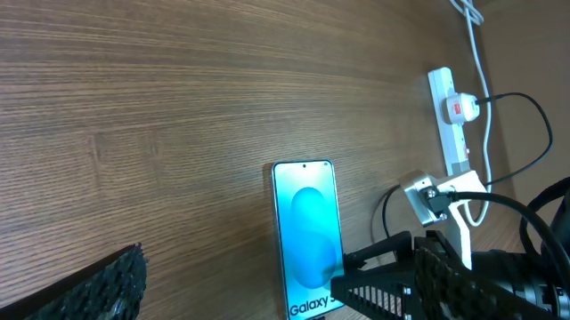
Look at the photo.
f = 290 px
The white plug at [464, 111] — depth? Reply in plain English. The distance between the lens and the white plug at [464, 111] is 472 millimeters.
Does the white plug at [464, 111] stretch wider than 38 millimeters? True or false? True
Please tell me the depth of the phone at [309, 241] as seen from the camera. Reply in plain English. The scene depth at the phone at [309, 241] is 274 millimeters.
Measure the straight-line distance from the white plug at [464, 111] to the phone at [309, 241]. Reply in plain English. The 3D distance between the white plug at [464, 111] and the phone at [309, 241] comes to 372 millimeters.
